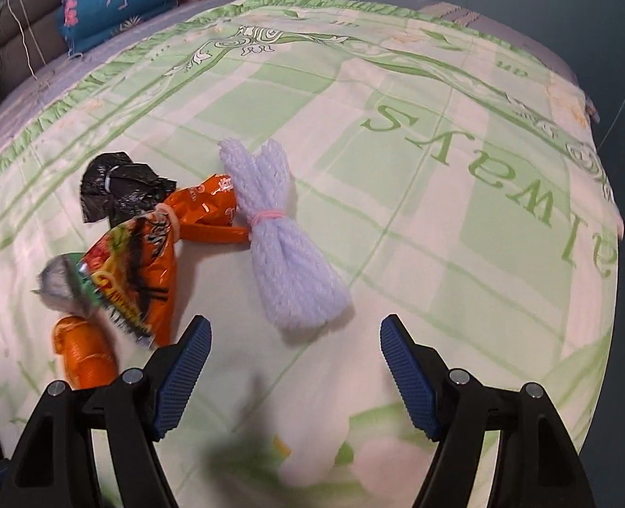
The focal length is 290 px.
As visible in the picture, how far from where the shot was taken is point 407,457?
5.09 inches

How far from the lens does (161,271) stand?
0.530ft

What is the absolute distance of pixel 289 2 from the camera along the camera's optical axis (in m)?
0.593

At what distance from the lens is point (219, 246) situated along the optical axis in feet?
0.678

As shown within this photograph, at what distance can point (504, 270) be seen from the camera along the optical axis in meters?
0.184

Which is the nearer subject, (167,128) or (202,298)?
(202,298)

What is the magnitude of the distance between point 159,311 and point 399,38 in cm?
57.2

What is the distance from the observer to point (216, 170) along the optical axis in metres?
0.250

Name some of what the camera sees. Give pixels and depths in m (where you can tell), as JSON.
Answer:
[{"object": "snack bag", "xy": [141, 262], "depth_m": 0.153}, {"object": "foam net", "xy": [286, 258]}, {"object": "peel", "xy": [83, 351], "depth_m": 0.131}, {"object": "black bag", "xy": [118, 187], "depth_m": 0.212}]

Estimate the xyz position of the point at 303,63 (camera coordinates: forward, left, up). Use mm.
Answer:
(350, 10, 277)

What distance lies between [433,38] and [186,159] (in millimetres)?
526

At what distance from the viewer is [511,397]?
69 mm

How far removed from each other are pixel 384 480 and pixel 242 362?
115 mm

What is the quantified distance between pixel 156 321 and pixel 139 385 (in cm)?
9.7

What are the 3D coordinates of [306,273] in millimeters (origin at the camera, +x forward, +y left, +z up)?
(170, 4, -11)

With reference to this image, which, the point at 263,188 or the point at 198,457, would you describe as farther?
the point at 263,188

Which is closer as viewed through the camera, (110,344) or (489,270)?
(110,344)

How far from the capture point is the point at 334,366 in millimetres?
162
